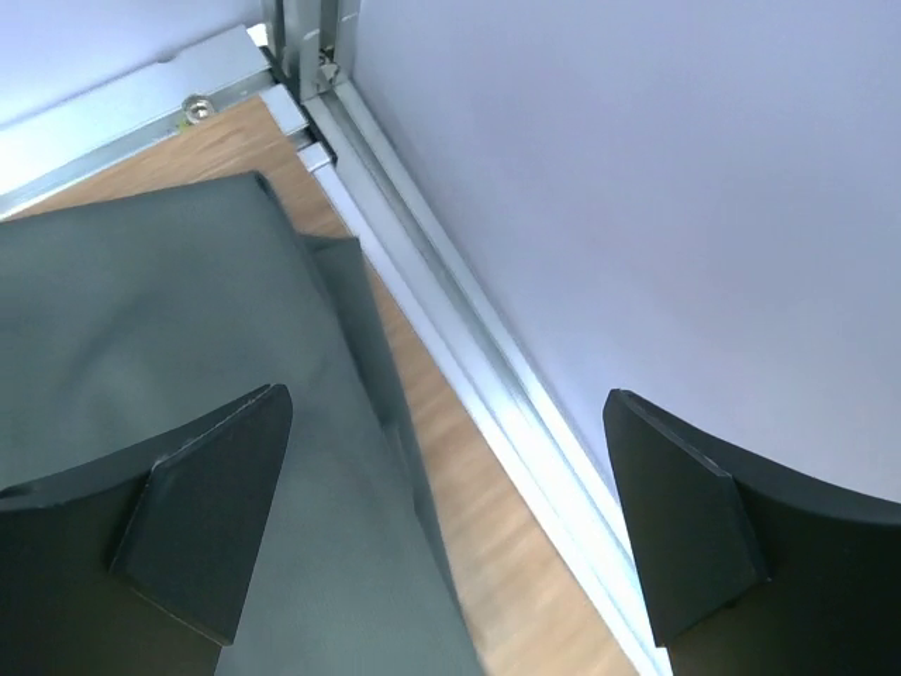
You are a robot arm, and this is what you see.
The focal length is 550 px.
Operator: Identify whether the grey t-shirt at (155, 380) is left or right of the gripper in the image.
Robot: Left
Operator: Ignoring left-right and up-down, how far ahead of the fingers along the gripper's pointing direction is the grey t-shirt at (155, 380)? Answer in cm.
Robot: Approx. 2.8 centimetres
